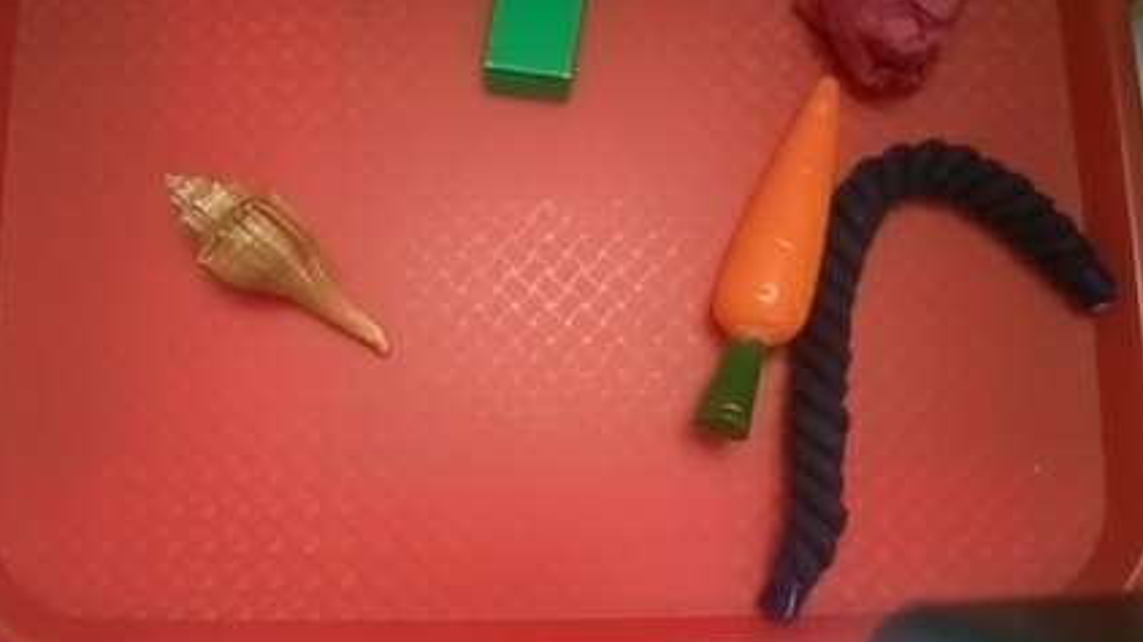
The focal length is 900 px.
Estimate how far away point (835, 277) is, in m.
0.28
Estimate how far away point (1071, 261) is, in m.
0.29
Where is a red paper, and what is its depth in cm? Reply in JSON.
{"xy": [884, 9], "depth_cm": 27.4}
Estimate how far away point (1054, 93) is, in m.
0.31
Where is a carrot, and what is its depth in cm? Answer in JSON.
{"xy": [775, 237], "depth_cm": 28.1}
